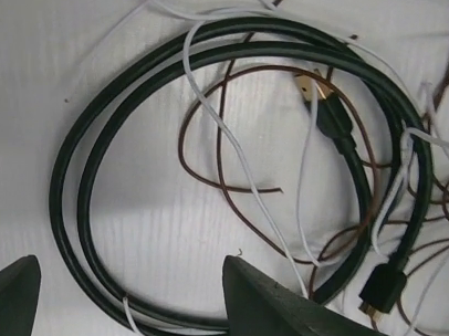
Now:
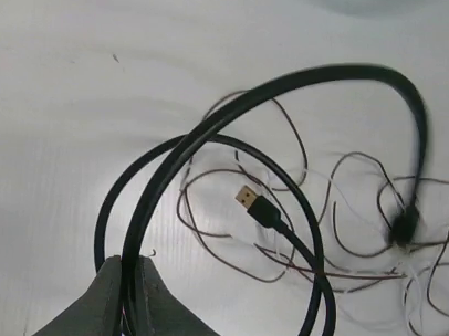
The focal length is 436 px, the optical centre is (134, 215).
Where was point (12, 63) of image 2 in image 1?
out of view
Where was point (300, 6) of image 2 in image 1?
out of view
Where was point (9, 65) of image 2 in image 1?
out of view
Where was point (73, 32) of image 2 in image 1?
out of view
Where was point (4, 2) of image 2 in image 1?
out of view
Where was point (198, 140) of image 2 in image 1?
moved
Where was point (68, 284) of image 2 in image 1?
out of view
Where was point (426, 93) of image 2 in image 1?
out of view
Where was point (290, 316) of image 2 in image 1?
out of view
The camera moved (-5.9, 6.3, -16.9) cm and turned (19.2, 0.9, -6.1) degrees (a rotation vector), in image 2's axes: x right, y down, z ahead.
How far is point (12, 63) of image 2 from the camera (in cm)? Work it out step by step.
Match in image 1: out of view, so can't triangulate
Depth by eye ~ 32.9 cm
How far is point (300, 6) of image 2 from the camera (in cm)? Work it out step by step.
Match in image 1: out of view, so can't triangulate
Depth by eye ~ 35.2 cm
